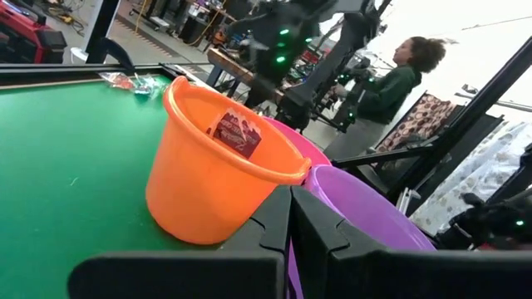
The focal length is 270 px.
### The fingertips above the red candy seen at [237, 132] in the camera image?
No.

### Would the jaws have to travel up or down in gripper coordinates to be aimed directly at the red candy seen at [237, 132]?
Down.

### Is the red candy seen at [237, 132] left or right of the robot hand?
Left.

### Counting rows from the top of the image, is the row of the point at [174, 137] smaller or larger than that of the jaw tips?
Smaller.

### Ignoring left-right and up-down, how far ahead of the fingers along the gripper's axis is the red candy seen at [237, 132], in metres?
0.259 metres.

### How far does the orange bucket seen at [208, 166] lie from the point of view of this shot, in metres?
0.230 metres.

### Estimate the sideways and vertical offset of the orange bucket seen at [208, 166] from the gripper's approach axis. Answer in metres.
Left 0.061 metres / down 0.035 metres.

